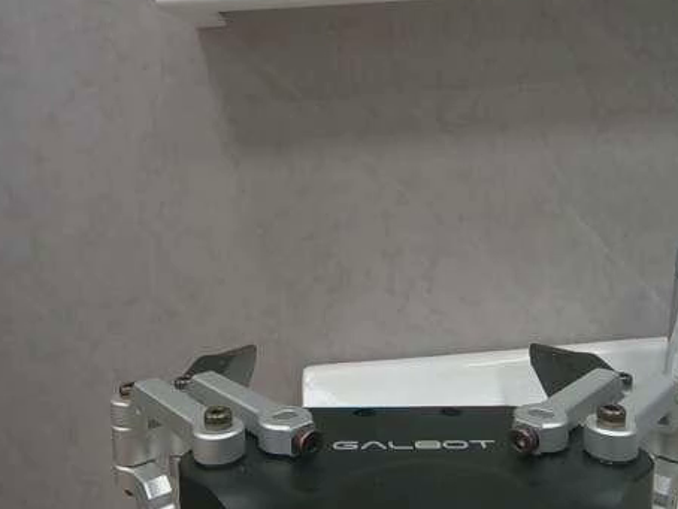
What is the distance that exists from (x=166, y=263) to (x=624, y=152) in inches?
19.73

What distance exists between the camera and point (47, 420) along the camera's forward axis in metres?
0.684

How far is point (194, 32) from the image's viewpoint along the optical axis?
1.884 ft

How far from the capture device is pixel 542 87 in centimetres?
58.6

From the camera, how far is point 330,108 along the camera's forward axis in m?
0.592

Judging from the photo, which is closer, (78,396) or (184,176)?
(184,176)

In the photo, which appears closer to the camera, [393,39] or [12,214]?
[393,39]

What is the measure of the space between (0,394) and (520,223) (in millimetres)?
605

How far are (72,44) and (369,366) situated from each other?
1.486 ft

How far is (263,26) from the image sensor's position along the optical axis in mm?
572

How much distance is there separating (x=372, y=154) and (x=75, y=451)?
1.571 ft

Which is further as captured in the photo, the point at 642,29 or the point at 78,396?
the point at 78,396

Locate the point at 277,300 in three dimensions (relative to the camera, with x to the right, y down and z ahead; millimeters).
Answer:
(-67, 50, 646)

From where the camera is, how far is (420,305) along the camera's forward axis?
0.647 meters

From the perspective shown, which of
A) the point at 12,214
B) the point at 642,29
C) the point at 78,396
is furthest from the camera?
the point at 78,396

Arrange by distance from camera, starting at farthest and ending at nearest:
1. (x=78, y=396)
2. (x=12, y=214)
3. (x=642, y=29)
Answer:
(x=78, y=396) → (x=12, y=214) → (x=642, y=29)

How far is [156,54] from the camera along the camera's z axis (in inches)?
22.86

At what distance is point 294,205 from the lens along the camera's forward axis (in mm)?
618

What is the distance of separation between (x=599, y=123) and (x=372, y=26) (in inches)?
10.11

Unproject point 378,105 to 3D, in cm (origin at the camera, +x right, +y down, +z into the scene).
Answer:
(4.0, -15.2, 59.1)

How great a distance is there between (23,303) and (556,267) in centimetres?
58.0

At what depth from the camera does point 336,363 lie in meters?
0.664

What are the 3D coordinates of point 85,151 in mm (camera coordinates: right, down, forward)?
(-259, -106, 606)
